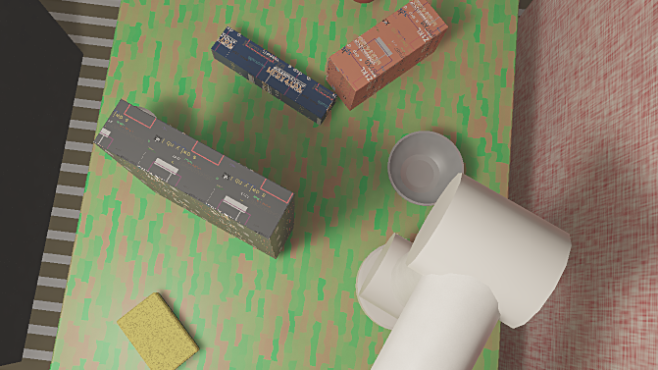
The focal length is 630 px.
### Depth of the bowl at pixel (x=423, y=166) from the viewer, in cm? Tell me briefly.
Looks like 94.9cm.

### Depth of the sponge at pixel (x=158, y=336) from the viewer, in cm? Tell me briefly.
Looks like 86.0cm.

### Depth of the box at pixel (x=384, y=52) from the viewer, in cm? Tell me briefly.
Looks like 88.7cm.

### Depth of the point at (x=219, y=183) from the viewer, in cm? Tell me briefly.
Looks like 63.4cm.

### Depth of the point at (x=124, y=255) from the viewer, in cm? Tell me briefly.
Looks like 90.2cm.

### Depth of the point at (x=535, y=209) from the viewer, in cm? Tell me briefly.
Looks like 102.8cm.

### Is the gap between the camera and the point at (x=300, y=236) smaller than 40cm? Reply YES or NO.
NO

